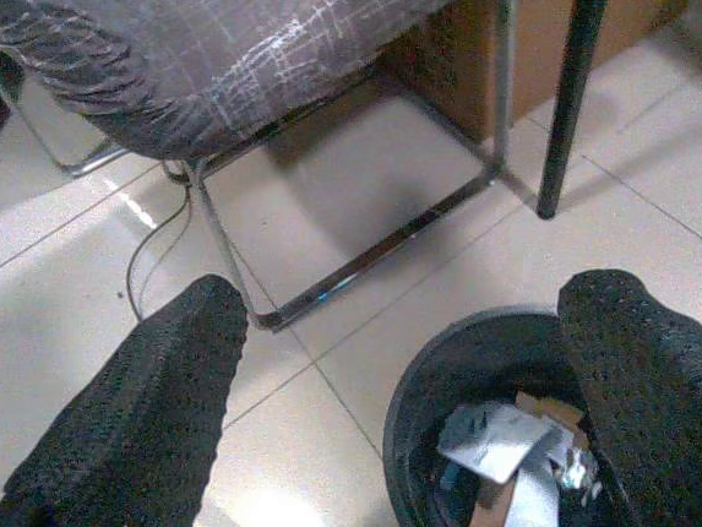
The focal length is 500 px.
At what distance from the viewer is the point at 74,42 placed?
14.15 inches

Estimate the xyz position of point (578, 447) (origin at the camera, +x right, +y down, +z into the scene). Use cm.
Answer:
(27.3, 22.1, 58.9)

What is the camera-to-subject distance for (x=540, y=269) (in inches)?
29.96

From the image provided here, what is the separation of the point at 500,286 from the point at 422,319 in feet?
0.429

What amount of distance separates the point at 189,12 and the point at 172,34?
34mm

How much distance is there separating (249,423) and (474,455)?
336 mm

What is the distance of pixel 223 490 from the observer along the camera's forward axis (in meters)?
0.697

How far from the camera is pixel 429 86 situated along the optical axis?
91.3 cm

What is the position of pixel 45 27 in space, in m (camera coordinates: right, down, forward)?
(-0.210, -0.162, 0.344)

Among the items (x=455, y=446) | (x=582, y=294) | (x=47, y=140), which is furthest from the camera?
(x=47, y=140)

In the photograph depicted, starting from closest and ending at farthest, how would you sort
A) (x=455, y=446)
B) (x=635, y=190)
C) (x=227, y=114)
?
(x=227, y=114)
(x=455, y=446)
(x=635, y=190)

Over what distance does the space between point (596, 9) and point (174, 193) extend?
0.749 metres

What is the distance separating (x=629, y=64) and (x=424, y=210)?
18.94 inches

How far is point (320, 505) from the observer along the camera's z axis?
2.182 feet

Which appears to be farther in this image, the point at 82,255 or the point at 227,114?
the point at 82,255

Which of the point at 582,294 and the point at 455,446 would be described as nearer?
the point at 582,294

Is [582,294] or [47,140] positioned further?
[47,140]

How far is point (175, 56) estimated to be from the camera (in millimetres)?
473

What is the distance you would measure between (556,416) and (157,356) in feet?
2.014

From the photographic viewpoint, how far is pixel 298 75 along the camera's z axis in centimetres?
46.6

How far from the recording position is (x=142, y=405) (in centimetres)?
6.5

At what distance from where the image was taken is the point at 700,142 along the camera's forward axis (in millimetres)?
809

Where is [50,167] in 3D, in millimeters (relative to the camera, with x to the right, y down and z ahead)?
(-619, -198, 1032)
